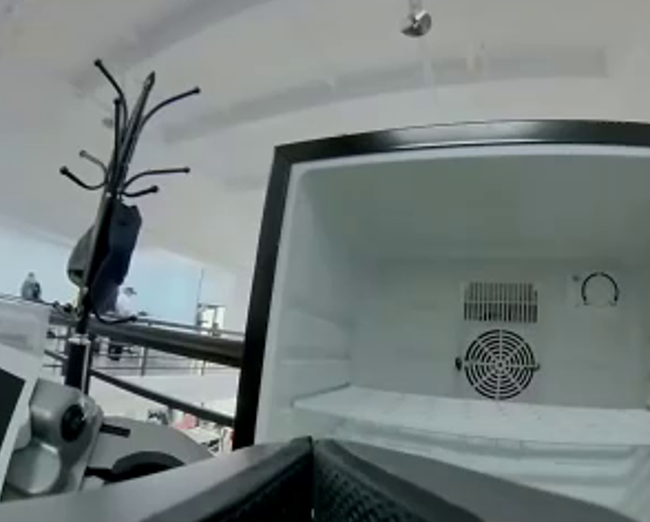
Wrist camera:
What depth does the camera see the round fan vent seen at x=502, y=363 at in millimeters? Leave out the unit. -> 395
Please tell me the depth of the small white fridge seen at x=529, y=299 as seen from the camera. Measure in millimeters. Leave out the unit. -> 400
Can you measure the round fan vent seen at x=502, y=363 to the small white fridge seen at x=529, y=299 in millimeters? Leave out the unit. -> 90
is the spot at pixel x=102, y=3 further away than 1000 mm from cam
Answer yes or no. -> Yes
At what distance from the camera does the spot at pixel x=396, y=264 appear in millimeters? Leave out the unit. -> 477
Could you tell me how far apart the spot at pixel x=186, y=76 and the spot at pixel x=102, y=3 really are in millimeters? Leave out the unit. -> 1281
